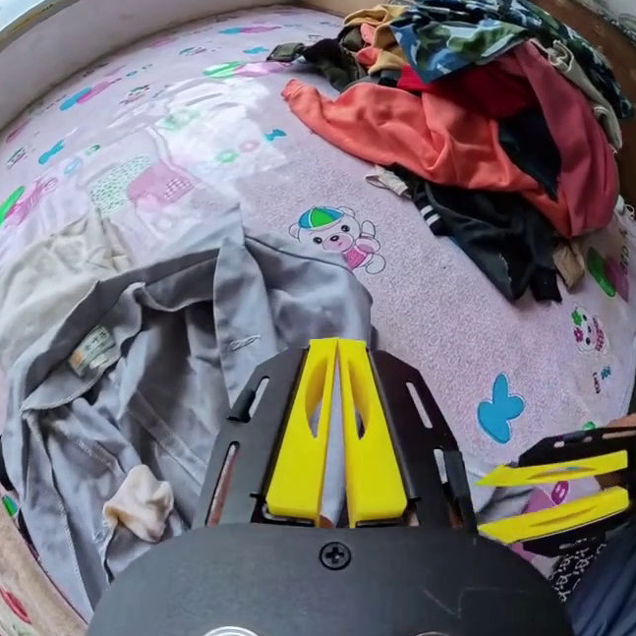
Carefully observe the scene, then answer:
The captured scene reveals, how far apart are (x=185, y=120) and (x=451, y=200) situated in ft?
1.950

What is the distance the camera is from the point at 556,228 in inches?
17.12

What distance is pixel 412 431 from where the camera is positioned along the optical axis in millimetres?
76

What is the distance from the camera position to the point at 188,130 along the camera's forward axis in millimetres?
492

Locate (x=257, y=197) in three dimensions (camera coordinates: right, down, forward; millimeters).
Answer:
(-100, -199, 428)

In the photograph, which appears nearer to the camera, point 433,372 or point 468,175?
point 433,372

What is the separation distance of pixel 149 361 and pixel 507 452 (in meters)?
0.492

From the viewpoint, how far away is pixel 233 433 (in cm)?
7.7

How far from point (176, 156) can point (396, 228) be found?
1.442 ft

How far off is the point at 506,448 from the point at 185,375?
1.486 feet

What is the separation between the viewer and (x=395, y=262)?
1.327ft

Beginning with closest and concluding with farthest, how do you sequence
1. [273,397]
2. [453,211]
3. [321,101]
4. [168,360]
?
[273,397] < [168,360] < [453,211] < [321,101]

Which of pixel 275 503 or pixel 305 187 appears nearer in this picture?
pixel 275 503

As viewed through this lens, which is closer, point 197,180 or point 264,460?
point 264,460

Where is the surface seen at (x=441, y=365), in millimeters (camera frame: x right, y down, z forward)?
(171, 62, 353)

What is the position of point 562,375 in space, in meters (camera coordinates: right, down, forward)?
(0.435, 0.091, 0.364)

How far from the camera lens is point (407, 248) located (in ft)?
1.370

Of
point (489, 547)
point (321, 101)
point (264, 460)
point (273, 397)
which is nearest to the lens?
point (489, 547)

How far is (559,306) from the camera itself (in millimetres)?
420

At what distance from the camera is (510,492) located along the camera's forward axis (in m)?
0.271

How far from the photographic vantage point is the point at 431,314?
0.380 m

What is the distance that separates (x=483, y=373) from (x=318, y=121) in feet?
1.844

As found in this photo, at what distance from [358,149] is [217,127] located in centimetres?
30.2
